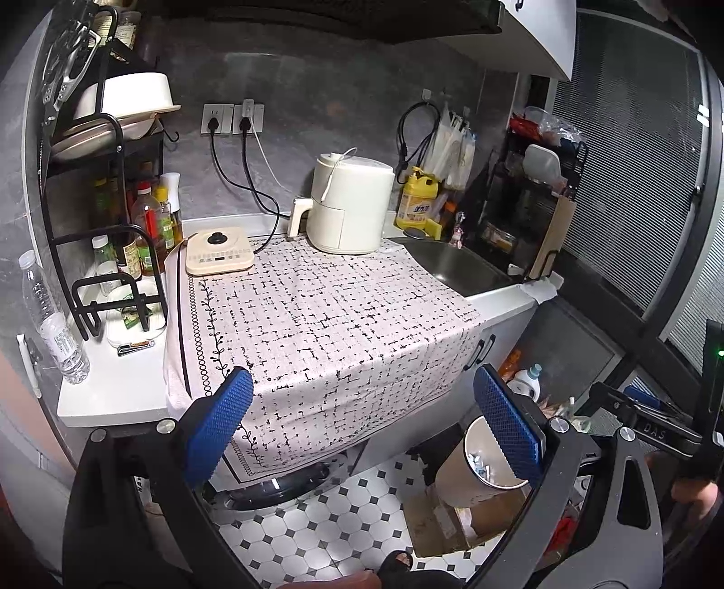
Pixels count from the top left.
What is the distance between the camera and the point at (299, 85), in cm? That's 62.6 cm.
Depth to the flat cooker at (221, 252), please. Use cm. Depth: 62.1 cm.
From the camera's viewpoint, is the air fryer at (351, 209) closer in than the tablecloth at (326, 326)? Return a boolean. False
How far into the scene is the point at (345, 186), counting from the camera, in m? 0.652 m or so.
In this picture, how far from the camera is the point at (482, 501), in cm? The camera is 58.9 cm from the point at (482, 501).
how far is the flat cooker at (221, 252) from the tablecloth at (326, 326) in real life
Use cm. Roughly 34.0 cm.
